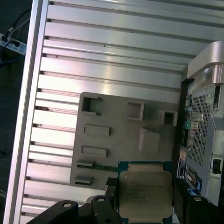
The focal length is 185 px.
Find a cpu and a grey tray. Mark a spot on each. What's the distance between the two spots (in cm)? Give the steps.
Cpu: at (145, 198), depth ≈ 14.2 cm
Grey tray: at (121, 140), depth ≈ 40.2 cm
Gap across the image ≈ 3.8 cm
Depth gap = 40.2 − 14.2 = 26.0 cm
Distance = √(gap across the image² + depth gap²) = √(3.8² + 26.0²) = 26.3 cm
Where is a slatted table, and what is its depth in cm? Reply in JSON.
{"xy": [112, 52], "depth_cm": 41.2}
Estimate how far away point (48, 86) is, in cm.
40.9
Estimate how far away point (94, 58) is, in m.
0.411
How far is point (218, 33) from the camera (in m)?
0.412
